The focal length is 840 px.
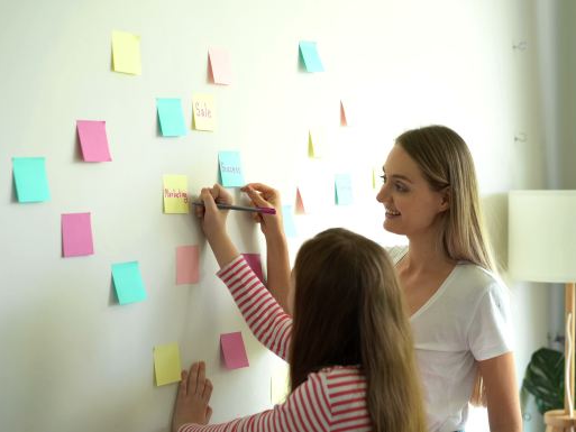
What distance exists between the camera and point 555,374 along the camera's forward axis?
3.16m

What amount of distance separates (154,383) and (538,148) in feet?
6.85

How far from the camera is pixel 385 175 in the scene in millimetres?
2036

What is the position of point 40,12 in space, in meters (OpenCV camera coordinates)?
(-0.47, -0.39, 1.60)

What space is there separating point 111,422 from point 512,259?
174 centimetres

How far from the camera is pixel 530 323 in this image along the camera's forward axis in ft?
10.9

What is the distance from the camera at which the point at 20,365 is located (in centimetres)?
159

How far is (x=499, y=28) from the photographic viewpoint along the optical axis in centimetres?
306

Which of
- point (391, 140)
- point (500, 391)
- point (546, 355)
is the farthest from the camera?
point (546, 355)

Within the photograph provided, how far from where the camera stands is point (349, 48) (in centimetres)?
236

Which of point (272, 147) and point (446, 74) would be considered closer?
point (272, 147)

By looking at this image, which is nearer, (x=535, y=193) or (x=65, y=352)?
(x=65, y=352)

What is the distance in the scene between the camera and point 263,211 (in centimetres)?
199

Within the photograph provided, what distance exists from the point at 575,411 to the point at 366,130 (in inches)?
54.5

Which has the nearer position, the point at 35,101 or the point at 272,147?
the point at 35,101

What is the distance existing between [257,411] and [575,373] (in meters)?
1.68

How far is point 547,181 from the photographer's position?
344cm

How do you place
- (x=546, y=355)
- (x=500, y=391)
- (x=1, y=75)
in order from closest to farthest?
(x=1, y=75) → (x=500, y=391) → (x=546, y=355)

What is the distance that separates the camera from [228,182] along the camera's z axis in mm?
1988

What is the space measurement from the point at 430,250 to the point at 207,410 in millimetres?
645

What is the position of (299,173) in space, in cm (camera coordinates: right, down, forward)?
(3, -11, 220)

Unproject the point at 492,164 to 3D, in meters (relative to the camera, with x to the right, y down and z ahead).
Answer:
(0.74, -0.19, 3.03)

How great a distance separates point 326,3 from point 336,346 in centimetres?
112
